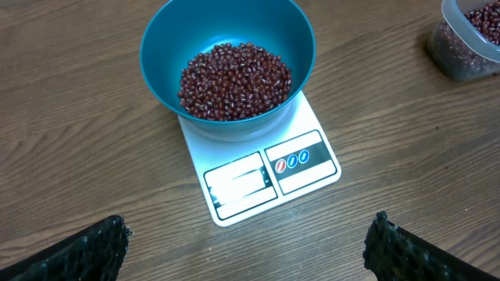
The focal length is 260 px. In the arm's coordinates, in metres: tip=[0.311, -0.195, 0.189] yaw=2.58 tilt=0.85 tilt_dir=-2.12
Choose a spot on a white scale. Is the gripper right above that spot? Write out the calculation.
White scale: pixel (258, 172)
Where the gripper would land: (251, 240)
Gap right in the image ≈ 0.006 m
Gap up in the image ≈ 0.071 m
Image right, in the arm's axes = (cos(yaw), sin(yaw)) = (cos(2.58), sin(2.58)) = (-0.846, 0.533)
Image up, in the arm's axes = (-sin(yaw), cos(yaw)) = (-0.533, -0.846)
Move = gap right × image right + gap up × image up = 0.006 × (-0.846, 0.533) + 0.071 × (-0.533, -0.846) = (-0.043, -0.057) m
Goal = tip + move = (0.311, -0.195) + (-0.043, -0.057) = (0.268, -0.252) m
Length of the move = √((-0.043)² + (-0.057)²) = 0.071 m
Lined up (within 0.02 m)? 0.071 ≥ 0.02, so no
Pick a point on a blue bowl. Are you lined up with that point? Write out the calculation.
Blue bowl: pixel (193, 24)
Where the gripper would land: (251, 240)
Gap right in the image ≈ -0.070 m
Gap up in the image ≈ 0.230 m
Image right, in the arm's axes = (cos(yaw), sin(yaw)) = (cos(2.58), sin(2.58)) = (-0.846, 0.533)
Image up, in the arm's axes = (-sin(yaw), cos(yaw)) = (-0.533, -0.846)
Move = gap right × image right + gap up × image up = -0.070 × (-0.846, 0.533) + 0.230 × (-0.533, -0.846) = (-0.063, -0.232) m
Goal = tip + move = (0.311, -0.195) + (-0.063, -0.232) = (0.248, -0.427) m
Length of the move = √((-0.063)² + (-0.232)²) = 0.240 m
Lined up (within 0.02 m)? 0.240 ≥ 0.02, so no
